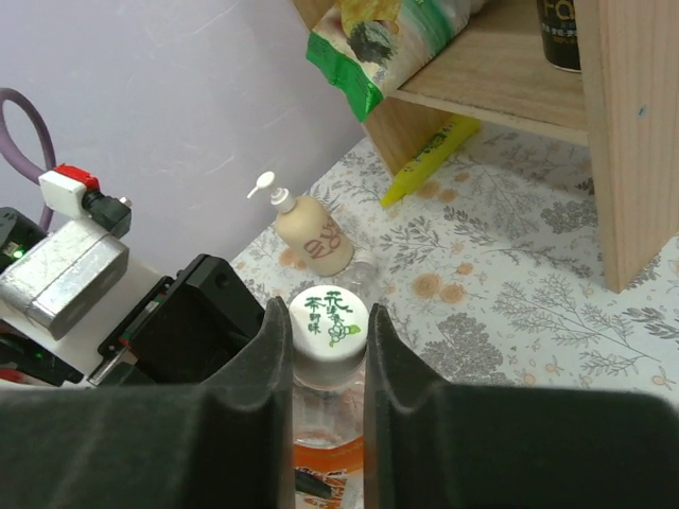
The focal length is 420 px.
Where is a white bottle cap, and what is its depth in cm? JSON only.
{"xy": [283, 200], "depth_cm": 57.4}
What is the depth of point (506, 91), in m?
0.373
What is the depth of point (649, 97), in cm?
29.3
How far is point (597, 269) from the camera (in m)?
0.457
